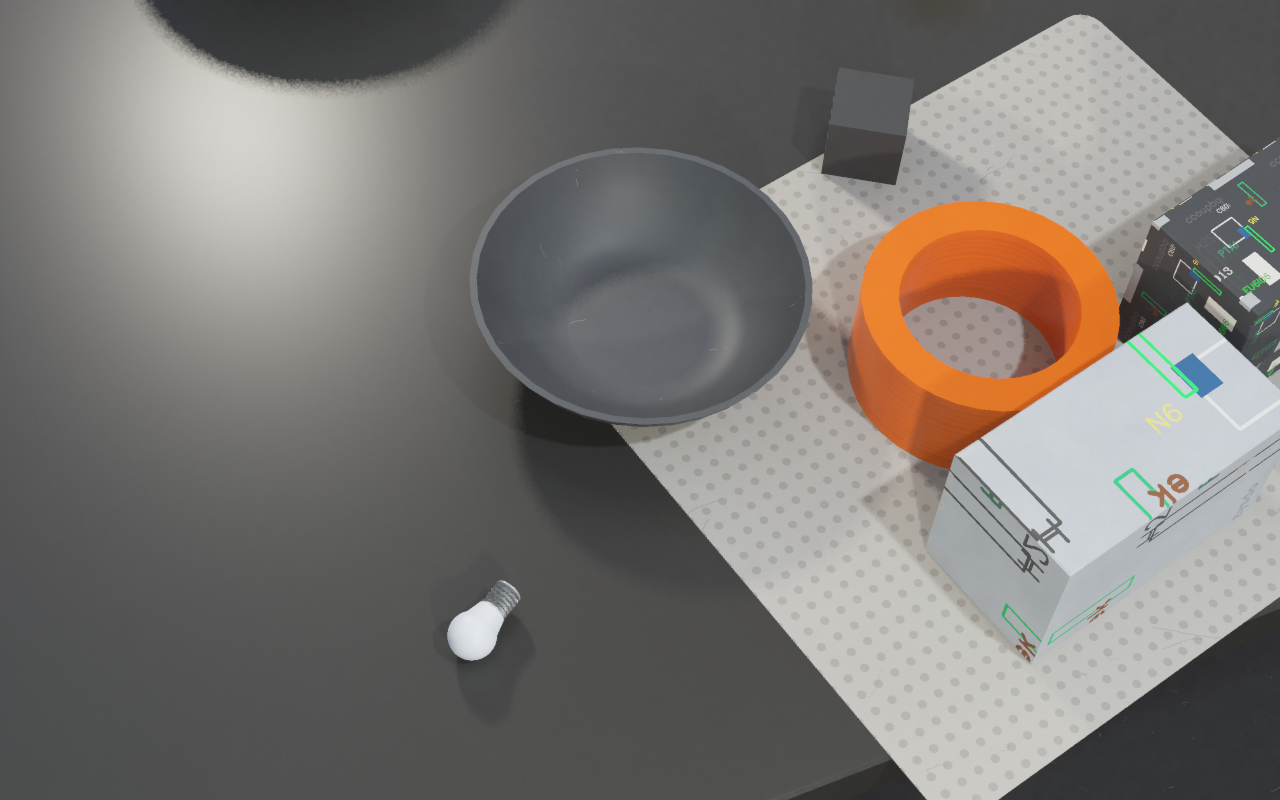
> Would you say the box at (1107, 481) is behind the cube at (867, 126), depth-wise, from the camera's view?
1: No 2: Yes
1: No
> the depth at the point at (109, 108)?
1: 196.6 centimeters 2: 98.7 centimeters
2: 98.7 centimeters
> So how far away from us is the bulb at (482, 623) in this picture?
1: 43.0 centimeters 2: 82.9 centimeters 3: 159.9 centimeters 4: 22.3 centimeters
2: 82.9 centimeters
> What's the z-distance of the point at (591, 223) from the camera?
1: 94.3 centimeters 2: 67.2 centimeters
1: 94.3 centimeters
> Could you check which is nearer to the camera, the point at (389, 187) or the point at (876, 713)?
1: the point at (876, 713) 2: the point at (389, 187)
1: the point at (876, 713)
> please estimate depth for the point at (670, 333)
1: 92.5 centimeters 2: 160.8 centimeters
1: 92.5 centimeters
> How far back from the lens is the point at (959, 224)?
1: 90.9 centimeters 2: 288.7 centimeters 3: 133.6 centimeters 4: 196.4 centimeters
1: 90.9 centimeters
